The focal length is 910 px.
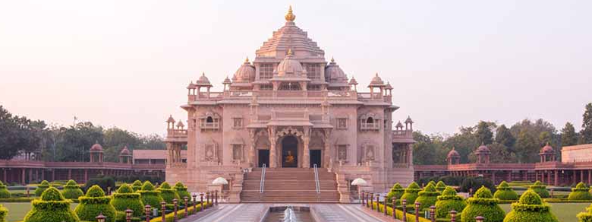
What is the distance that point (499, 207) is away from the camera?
27.6m

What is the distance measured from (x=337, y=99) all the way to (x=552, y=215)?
1730 inches

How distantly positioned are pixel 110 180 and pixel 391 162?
24.1m

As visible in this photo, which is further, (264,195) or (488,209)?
(264,195)

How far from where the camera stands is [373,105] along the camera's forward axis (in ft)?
223

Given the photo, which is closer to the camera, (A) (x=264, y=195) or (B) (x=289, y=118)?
(A) (x=264, y=195)

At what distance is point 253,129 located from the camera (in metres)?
64.2

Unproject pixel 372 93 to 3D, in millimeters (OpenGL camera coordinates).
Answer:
(5821, 1361, -69059)

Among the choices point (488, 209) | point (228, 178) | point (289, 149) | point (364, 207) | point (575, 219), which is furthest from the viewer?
point (289, 149)

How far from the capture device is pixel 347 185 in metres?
53.9

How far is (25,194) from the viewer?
172 ft

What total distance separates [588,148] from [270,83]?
94.9 feet

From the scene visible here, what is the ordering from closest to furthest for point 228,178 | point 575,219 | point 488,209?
1. point 488,209
2. point 575,219
3. point 228,178

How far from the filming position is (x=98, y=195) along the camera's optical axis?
2874cm

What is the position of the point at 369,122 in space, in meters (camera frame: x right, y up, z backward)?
(5.55, -0.89, -68.62)

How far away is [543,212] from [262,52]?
5335 centimetres

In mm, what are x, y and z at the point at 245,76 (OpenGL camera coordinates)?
(-4082, 2793, -73193)

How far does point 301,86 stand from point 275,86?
2006 millimetres

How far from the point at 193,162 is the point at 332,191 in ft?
60.3

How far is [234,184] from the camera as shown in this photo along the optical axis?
174 feet

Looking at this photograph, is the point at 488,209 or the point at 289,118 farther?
the point at 289,118

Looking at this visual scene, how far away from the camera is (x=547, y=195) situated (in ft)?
162

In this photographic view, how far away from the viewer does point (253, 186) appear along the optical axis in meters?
54.3
